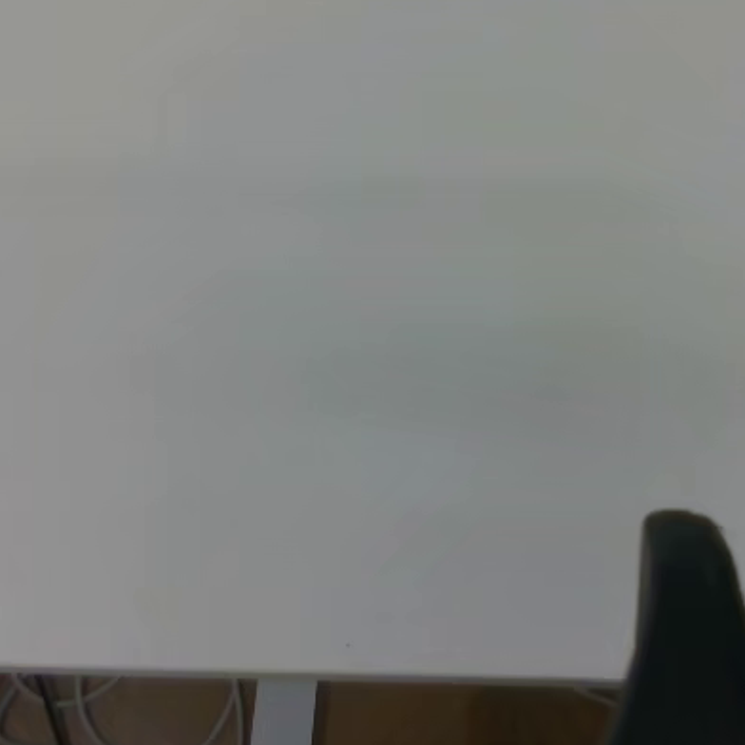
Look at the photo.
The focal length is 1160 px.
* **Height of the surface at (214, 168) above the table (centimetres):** 0.0
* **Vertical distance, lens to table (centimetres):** 45.2
